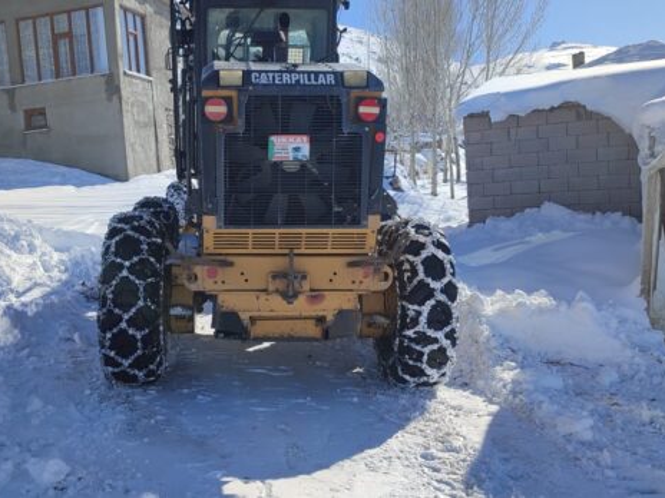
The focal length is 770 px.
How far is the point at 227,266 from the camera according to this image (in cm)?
487

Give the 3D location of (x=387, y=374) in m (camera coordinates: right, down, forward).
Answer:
(0.39, 0.90, 5.57)

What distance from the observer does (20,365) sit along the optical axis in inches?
215

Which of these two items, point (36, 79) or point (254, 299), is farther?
point (36, 79)

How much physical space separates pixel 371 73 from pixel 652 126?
329 cm

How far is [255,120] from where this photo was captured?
479 centimetres

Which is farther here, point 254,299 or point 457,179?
point 457,179

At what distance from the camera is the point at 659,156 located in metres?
6.78

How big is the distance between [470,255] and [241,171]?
17.9ft

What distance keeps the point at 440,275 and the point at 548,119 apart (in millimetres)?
5720

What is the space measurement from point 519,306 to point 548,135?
13.0 feet

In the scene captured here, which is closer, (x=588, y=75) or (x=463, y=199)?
(x=588, y=75)

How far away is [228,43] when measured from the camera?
5.52 meters

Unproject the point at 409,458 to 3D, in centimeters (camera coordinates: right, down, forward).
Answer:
(42, 115, 425)

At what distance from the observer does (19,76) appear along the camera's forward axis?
69.5 feet

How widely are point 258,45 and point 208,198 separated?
1.32 m

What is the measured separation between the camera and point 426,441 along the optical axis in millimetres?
4521

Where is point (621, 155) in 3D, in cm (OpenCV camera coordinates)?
(354, -116, 975)

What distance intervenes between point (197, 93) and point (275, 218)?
1080 millimetres

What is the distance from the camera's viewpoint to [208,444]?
14.2 ft

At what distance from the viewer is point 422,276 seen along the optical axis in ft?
16.9

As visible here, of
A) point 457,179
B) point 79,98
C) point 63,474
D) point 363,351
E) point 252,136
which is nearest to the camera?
point 63,474

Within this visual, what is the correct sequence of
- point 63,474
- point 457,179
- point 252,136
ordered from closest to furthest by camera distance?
point 63,474 → point 252,136 → point 457,179
